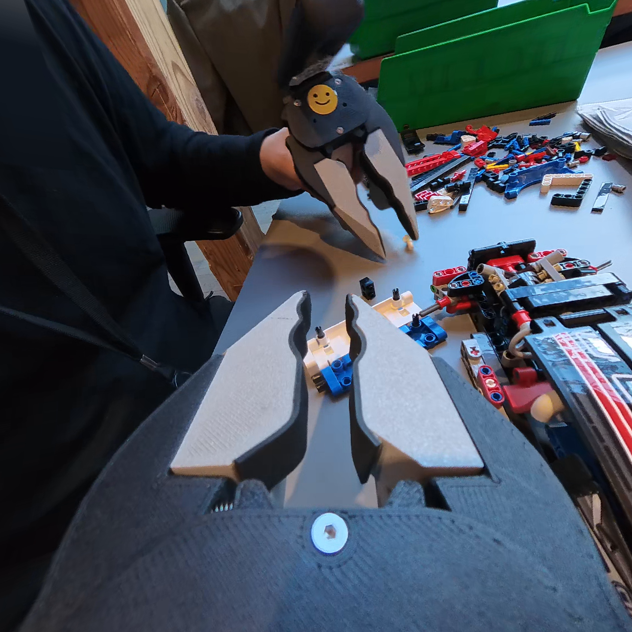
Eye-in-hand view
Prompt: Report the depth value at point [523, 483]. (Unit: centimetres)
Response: 5.8

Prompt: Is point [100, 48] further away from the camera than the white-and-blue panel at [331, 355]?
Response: yes

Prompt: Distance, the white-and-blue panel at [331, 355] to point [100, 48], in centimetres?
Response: 39.9

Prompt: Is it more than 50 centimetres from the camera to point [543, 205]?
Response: no

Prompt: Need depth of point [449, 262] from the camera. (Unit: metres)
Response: 0.263

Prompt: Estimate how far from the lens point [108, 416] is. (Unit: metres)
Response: 0.265

